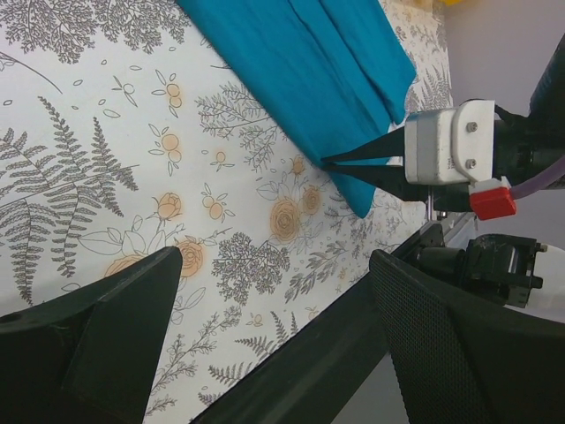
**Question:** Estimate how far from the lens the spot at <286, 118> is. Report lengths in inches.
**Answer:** 12.4 inches

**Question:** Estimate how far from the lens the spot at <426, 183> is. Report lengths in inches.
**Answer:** 7.8 inches

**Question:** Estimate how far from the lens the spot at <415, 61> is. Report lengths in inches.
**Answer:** 20.3 inches

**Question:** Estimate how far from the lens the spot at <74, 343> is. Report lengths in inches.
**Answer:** 2.9 inches

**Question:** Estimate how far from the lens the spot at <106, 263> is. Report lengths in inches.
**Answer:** 8.3 inches

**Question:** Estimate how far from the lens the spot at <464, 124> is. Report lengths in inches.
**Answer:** 7.3 inches

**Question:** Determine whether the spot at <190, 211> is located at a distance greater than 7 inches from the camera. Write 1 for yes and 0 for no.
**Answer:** 1

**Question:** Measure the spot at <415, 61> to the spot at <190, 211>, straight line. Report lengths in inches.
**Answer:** 17.4 inches

